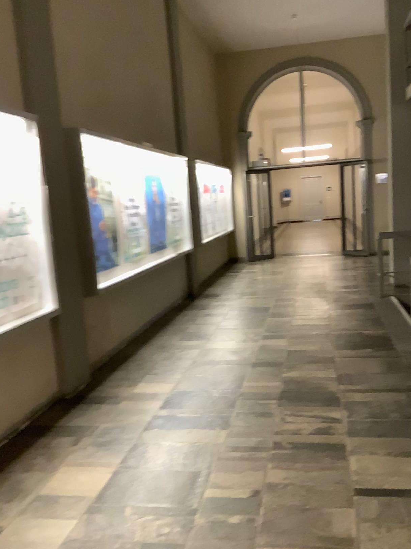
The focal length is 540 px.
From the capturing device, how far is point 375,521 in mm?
2471

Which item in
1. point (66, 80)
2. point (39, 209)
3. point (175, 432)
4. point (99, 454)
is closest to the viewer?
point (99, 454)

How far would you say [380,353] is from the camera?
189 inches

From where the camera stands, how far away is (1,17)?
13.0 ft

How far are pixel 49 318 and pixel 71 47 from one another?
2.29 meters

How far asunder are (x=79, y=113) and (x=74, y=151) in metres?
0.38

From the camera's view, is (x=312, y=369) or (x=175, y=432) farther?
(x=312, y=369)

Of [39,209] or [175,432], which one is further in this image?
[39,209]

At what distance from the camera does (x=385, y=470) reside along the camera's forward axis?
290 centimetres

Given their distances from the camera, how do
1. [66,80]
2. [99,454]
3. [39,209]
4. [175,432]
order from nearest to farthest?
[99,454] < [175,432] < [39,209] < [66,80]

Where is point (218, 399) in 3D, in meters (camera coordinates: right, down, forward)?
(0.10, 0.96, 4.14)

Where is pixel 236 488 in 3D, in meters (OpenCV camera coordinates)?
(0.16, 1.13, 2.85)

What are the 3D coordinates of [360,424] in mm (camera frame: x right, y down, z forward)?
(1007, 976, 3487)

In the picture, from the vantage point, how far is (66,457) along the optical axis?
340 centimetres

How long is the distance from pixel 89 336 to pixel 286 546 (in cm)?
281

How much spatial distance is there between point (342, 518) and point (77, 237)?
304 centimetres

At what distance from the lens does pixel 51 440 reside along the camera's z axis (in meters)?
3.70

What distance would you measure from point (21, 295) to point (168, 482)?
1772 mm

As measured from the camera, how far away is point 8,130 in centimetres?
375

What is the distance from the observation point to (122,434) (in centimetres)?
365

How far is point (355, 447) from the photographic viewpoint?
319 centimetres

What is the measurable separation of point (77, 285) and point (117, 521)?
2290 millimetres
